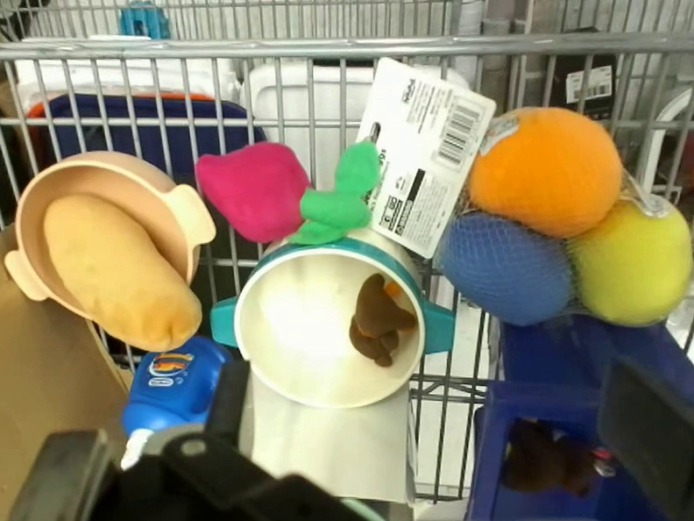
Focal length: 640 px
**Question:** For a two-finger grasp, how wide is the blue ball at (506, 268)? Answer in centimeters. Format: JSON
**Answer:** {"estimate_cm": 5.6}

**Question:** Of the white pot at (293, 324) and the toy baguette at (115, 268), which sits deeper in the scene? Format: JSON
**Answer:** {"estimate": "white pot"}

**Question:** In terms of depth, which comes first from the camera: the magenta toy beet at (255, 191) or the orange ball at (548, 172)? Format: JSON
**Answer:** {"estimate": "orange ball"}

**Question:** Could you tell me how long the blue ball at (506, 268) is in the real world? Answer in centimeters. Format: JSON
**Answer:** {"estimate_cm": 8.5}

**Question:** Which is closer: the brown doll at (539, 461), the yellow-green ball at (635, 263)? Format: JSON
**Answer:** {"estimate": "yellow-green ball"}

